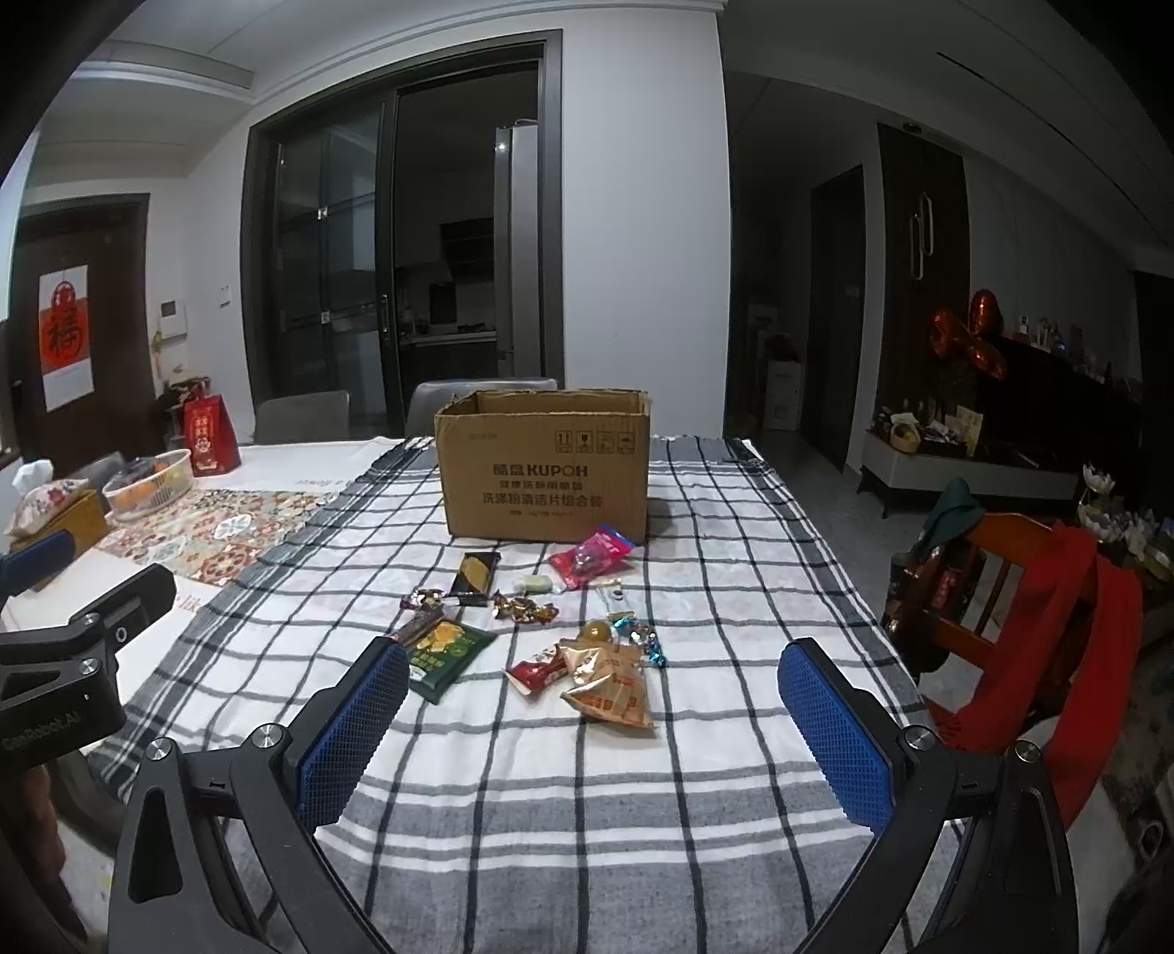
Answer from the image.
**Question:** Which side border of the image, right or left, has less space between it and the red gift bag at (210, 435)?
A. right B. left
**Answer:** B

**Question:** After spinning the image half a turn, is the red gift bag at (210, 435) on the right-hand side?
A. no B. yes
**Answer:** B

